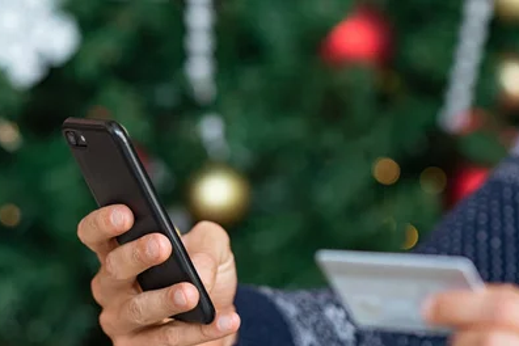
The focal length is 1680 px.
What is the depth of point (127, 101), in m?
1.655
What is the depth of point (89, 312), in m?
1.754
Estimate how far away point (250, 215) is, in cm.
175.6
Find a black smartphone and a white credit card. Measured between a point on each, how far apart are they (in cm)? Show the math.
Black smartphone: at (135, 194), depth ≈ 90.1 cm
White credit card: at (393, 286), depth ≈ 87.4 cm
Difference in the image plane ≈ 14.5 cm
Depth difference = 90.1 - 87.4 = 2.7 cm
Total distance = √(difference in the image plane² + depth difference²) = √(14.5² + 2.7²) = 14.7 cm
